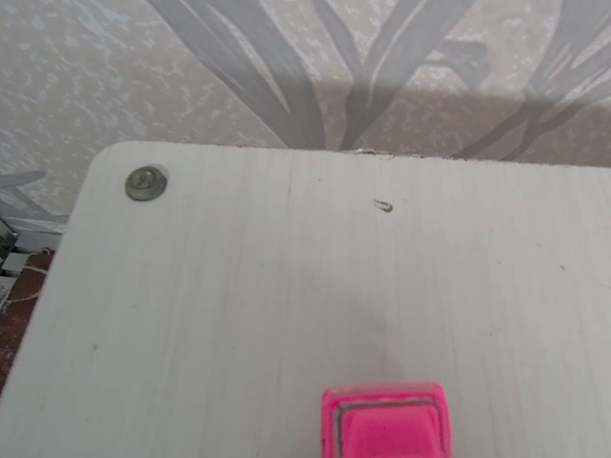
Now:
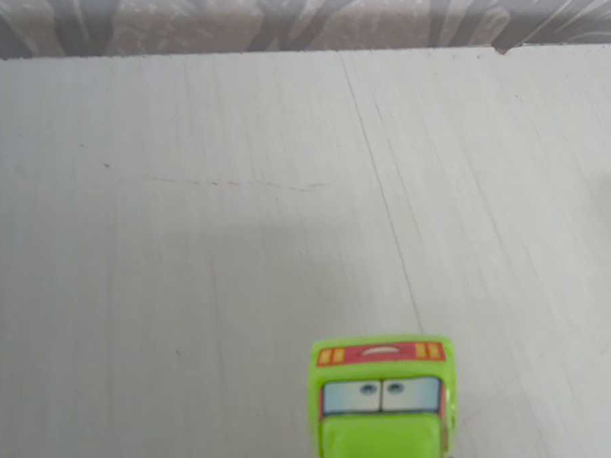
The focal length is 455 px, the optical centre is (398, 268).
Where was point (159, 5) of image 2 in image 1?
[439, 84]
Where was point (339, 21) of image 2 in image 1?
[592, 110]
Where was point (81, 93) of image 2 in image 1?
[526, 196]
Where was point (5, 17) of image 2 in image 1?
[314, 84]
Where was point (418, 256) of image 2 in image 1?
out of view
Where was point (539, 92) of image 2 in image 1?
out of view
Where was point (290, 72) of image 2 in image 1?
out of view
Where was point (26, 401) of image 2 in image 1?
out of view
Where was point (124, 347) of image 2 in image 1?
out of view
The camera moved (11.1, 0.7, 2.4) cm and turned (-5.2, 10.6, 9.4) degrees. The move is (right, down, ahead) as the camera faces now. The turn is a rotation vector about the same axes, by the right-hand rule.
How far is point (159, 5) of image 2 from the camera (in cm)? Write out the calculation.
Match in image 1: (439, 84)
Lens distortion: small, but non-square pixels can throw off triangulation
Depth by eye ≈ 32.1 cm
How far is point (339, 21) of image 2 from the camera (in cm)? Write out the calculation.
Match in image 1: (592, 110)
Lens distortion: small, but non-square pixels can throw off triangulation
Depth by eye ≈ 35.7 cm
